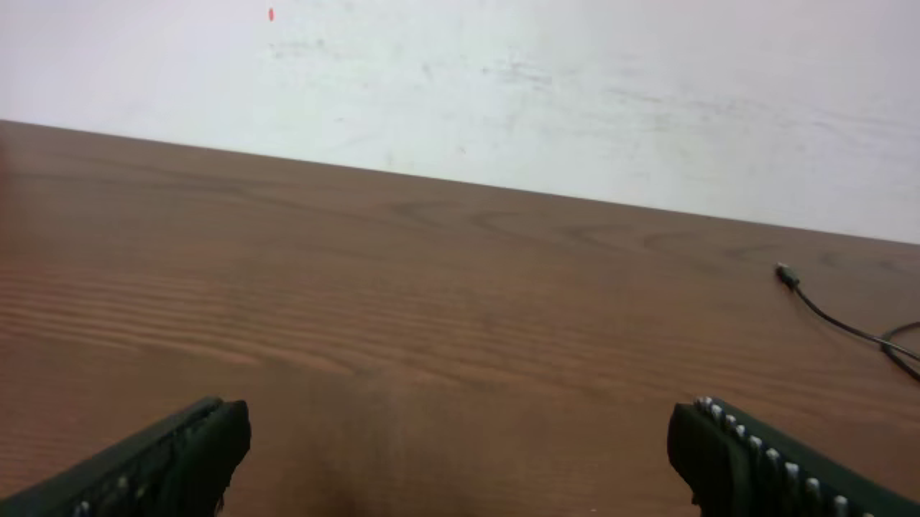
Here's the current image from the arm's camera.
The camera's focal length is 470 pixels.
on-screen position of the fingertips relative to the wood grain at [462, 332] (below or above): Below.
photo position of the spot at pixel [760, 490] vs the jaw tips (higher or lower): Lower.
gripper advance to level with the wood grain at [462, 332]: 229 mm.
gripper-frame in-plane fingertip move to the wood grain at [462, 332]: Left: 1 mm / down: 138 mm.
